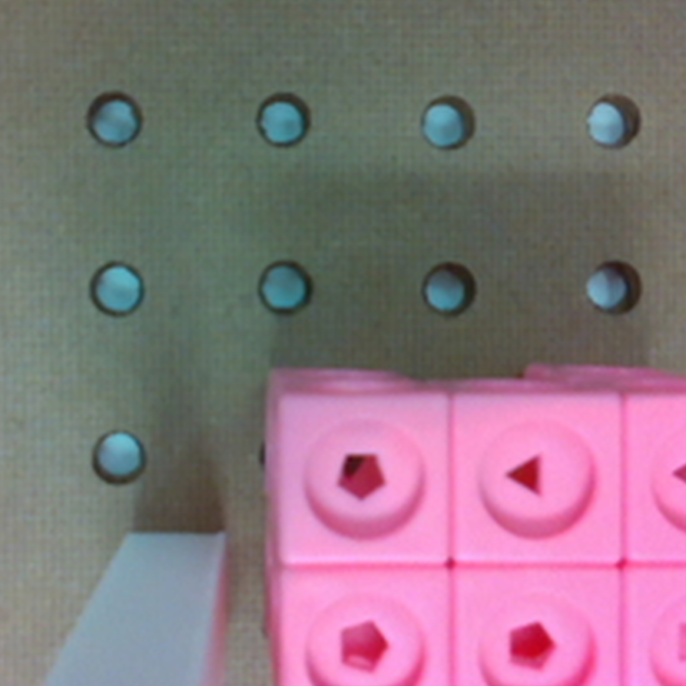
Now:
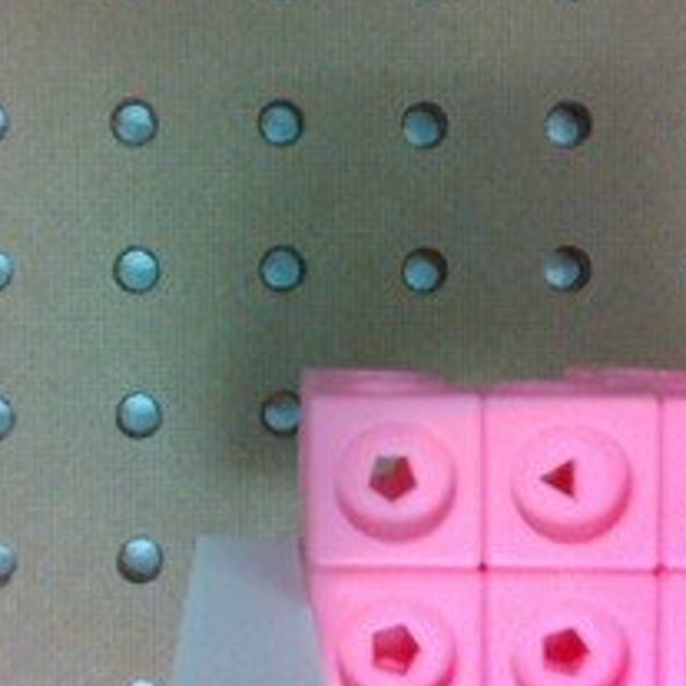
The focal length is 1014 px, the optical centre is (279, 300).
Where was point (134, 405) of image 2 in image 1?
[113, 446]
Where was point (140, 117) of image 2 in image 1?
[122, 114]
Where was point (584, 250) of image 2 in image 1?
[633, 265]
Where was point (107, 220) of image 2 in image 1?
[83, 231]
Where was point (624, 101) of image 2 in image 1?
[677, 95]
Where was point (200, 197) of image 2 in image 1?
[190, 205]
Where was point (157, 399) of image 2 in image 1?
[140, 439]
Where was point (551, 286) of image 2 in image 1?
[595, 307]
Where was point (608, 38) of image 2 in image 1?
[657, 23]
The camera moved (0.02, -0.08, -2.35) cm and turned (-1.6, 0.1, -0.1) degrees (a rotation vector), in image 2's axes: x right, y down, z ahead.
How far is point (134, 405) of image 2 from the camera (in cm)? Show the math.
Match in image 1: (113, 446)
Lens distortion: small
Without the rotation = (113, 446) rotated by (1.6, -0.1, 0.1) degrees = (112, 417)
Disparity in x = 112 - 134 = -22 px
Pixels from centre = 112 - 279 = -167 px
Depth = (focal length * move right - pixels from centre * move ahead) / disparity = (1014 * 0.02 - (-167) * (-2.35)) / (-22) = (20.28 - 392.45) / (-22) = -372.17 / (-22) = 16.9 cm
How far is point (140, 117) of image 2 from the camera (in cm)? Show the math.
Match in image 1: (122, 114)
Lens distortion: small
Without the rotation = (122, 114) rotated by (1.6, -0.1, 0.1) degrees = (120, 84)
Disparity in y = 84 - 117 = -33 px
Pixels from centre = 84 - 300 = -216 px
Depth = (focal length * move down - pixels from centre * move ahead) / disparity = (1014 * (-0.08) - (-216) * (-2.35)) / (-33) = (-81.12 - 507.6) / (-33) = -588.72 / (-33) = 17.8 cm
